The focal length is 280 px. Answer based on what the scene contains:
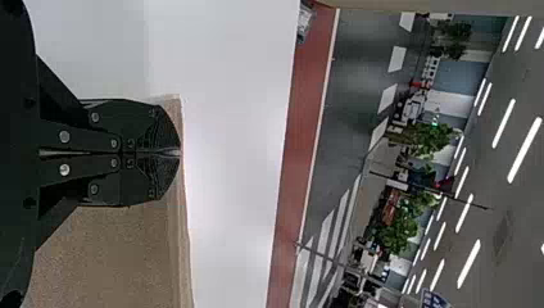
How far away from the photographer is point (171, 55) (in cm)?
32.8

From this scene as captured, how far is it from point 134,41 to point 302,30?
186.4 cm

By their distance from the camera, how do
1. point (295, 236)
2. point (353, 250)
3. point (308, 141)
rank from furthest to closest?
point (353, 250) → point (295, 236) → point (308, 141)

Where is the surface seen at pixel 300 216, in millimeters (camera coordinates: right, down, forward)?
(375, 830, 3643)

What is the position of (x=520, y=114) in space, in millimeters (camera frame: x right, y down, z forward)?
(5228, -801, 5798)

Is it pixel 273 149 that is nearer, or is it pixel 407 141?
pixel 273 149

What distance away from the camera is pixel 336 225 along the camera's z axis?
5.807 meters

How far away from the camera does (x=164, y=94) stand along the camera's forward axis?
0.335m

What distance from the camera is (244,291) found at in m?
0.665

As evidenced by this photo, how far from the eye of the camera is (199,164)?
1.366 ft

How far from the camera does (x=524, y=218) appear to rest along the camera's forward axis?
410.2 centimetres

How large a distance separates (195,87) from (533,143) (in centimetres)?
625.9

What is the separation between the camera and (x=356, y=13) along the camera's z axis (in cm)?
323.8

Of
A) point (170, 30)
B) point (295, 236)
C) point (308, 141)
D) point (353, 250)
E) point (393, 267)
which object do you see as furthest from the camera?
point (393, 267)

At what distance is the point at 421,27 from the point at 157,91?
10249mm

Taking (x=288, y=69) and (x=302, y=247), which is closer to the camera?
(x=288, y=69)

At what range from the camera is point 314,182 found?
12.245 feet

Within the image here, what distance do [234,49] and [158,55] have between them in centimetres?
12.7

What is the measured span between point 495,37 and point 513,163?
28.601 feet

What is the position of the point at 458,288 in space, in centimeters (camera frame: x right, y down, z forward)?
(411.5, 298.7, 606.8)

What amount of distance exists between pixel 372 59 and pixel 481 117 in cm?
735.0

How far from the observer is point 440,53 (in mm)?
12241

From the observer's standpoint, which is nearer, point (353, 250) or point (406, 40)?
point (406, 40)
